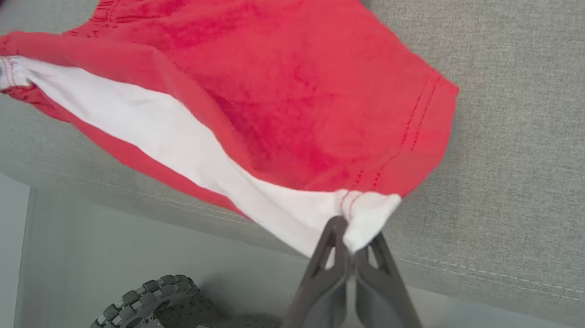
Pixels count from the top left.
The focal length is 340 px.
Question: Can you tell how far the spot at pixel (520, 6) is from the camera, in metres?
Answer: 0.195

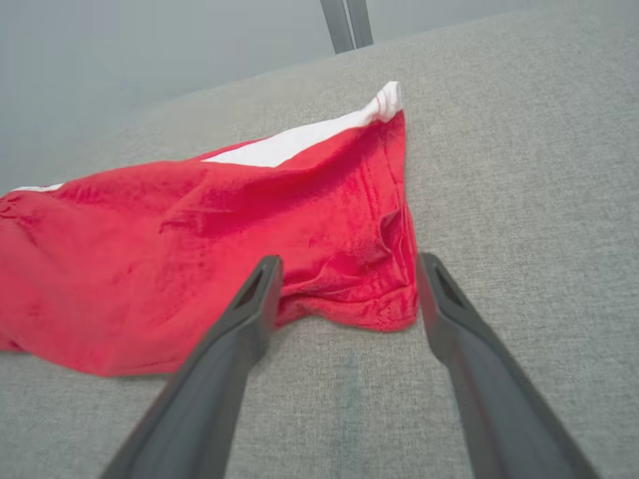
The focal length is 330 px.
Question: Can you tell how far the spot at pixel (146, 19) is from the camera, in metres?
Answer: 0.610

